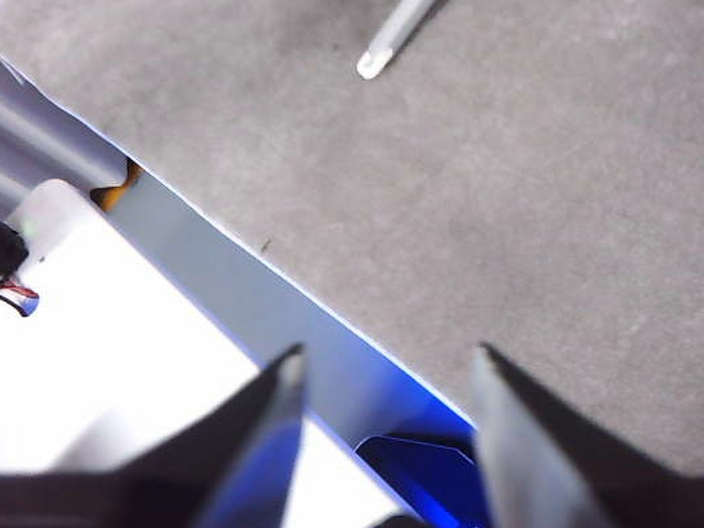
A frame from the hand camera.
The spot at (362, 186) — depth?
37.6 centimeters
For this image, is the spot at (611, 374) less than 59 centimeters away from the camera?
Yes
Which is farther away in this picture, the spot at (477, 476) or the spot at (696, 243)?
The spot at (477, 476)
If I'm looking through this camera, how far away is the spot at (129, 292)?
42.9 centimeters
